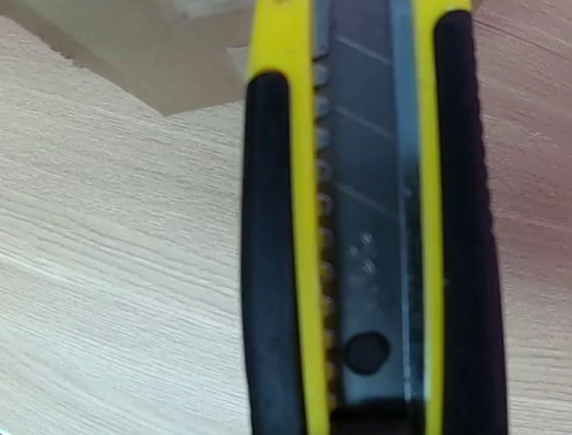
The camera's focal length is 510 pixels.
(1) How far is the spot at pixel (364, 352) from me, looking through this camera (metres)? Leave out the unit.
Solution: 0.062
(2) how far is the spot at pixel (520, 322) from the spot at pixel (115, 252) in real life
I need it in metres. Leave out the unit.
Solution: 0.202
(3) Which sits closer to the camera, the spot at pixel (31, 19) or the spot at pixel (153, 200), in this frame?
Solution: spot at pixel (31, 19)
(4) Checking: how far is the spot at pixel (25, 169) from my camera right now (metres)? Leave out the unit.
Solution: 0.238
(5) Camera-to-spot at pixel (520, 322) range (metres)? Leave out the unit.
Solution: 0.227
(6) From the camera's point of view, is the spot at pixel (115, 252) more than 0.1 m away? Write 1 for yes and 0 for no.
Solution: 1
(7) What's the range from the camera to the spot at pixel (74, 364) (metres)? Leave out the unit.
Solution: 0.237
